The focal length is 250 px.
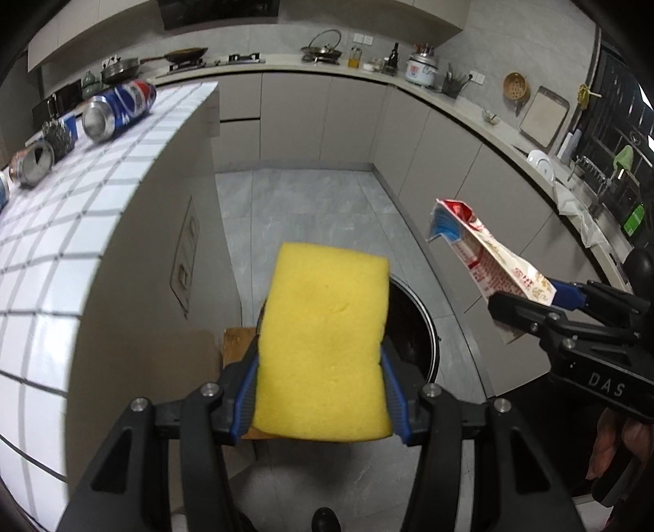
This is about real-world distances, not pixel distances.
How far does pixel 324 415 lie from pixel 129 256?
0.161 metres

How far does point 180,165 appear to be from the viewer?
0.264m

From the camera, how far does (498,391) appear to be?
834 millimetres

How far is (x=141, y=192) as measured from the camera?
148 millimetres

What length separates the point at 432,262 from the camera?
1.319m

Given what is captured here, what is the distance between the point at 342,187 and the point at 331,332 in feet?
5.723

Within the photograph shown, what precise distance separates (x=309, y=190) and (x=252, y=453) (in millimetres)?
1533

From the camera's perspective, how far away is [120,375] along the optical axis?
110mm

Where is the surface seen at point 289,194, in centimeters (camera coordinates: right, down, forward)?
(-19.7, -55.9, 158.0)

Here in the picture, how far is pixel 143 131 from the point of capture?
198 millimetres

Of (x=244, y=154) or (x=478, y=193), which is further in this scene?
(x=244, y=154)

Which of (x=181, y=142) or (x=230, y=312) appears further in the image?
(x=230, y=312)

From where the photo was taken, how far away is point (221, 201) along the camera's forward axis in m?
1.463

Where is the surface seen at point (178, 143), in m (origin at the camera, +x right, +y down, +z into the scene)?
(-0.162, -0.156, 0.223)

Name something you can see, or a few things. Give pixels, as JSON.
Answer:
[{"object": "Pepsi can", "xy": [118, 108]}]

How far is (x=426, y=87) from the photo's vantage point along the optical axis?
4.331 feet

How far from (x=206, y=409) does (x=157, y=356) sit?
0.178m

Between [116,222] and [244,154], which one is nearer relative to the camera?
[116,222]
